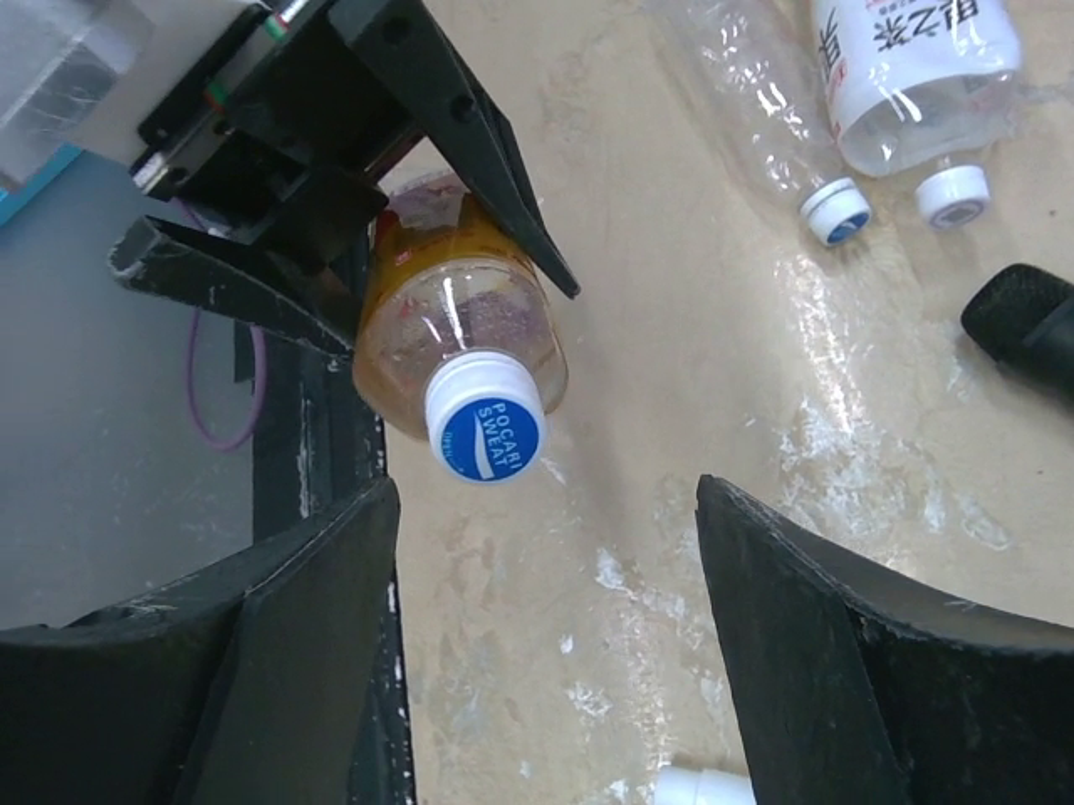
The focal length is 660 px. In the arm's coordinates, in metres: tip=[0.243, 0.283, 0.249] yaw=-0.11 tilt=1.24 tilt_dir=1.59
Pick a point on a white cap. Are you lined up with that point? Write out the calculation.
White cap: pixel (482, 398)
Spot straight below the gripper: (702, 580)
Offset right in the image ≈ -0.015 m
Offset up in the image ≈ 0.024 m
Image right, in the arm's axes = (cos(yaw), sin(yaw)) = (cos(-0.11), sin(-0.11)) = (0.994, -0.110)
Image up, in the arm's axes = (-sin(yaw), cos(yaw)) = (0.110, 0.994)
Move = offset right * image right + offset up * image up = -0.015 * (0.994, -0.110) + 0.024 * (0.110, 0.994) = (-0.012, 0.026) m
Target = tip + move = (0.243, 0.283) + (-0.012, 0.026) = (0.231, 0.309) m
Length of the move = sqrt((-0.012)^2 + 0.026^2) = 0.029 m
Lined up (within 0.02 m)? 0.029 >= 0.02, so no
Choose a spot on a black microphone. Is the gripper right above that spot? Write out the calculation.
Black microphone: pixel (1019, 317)
Spot straight below the gripper: (702, 580)
Offset right in the image ≈ 0.157 m
Offset up in the image ≈ 0.106 m
Image right, in the arm's axes = (cos(yaw), sin(yaw)) = (cos(-0.11), sin(-0.11)) = (0.994, -0.110)
Image up, in the arm's axes = (-sin(yaw), cos(yaw)) = (0.110, 0.994)
Move = offset right * image right + offset up * image up = 0.157 * (0.994, -0.110) + 0.106 * (0.110, 0.994) = (0.168, 0.088) m
Target = tip + move = (0.243, 0.283) + (0.168, 0.088) = (0.411, 0.371) m
Length of the move = sqrt(0.168^2 + 0.088^2) = 0.190 m
Lined up (within 0.02 m)? 0.190 >= 0.02, so no
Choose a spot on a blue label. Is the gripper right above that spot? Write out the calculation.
Blue label: pixel (490, 440)
Spot straight below the gripper: (702, 580)
Offset right in the image ≈ -0.017 m
Offset up in the image ≈ 0.015 m
Image right, in the arm's axes = (cos(yaw), sin(yaw)) = (cos(-0.11), sin(-0.11)) = (0.994, -0.110)
Image up, in the arm's axes = (-sin(yaw), cos(yaw)) = (0.110, 0.994)
Move = offset right * image right + offset up * image up = -0.017 * (0.994, -0.110) + 0.015 * (0.110, 0.994) = (-0.015, 0.017) m
Target = tip + move = (0.243, 0.283) + (-0.015, 0.017) = (0.228, 0.300) m
Length of the move = sqrt((-0.015)^2 + 0.017^2) = 0.023 m
Lined up (within 0.02 m)? 0.023 >= 0.02, so no
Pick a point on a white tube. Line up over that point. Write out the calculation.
White tube: pixel (688, 780)
Spot straight below the gripper: (702, 580)
Offset right in the image ≈ -0.011 m
Offset up in the image ≈ -0.094 m
Image right, in the arm's axes = (cos(yaw), sin(yaw)) = (cos(-0.11), sin(-0.11)) = (0.994, -0.110)
Image up, in the arm's axes = (-sin(yaw), cos(yaw)) = (0.110, 0.994)
Move = offset right * image right + offset up * image up = -0.011 * (0.994, -0.110) + (-0.094) * (0.110, 0.994) = (-0.021, -0.092) m
Target = tip + move = (0.243, 0.283) + (-0.021, -0.092) = (0.222, 0.191) m
Length of the move = sqrt((-0.021)^2 + (-0.092)^2) = 0.094 m
Lined up before the move (within 0.02 m)? 0.094 >= 0.02, so no
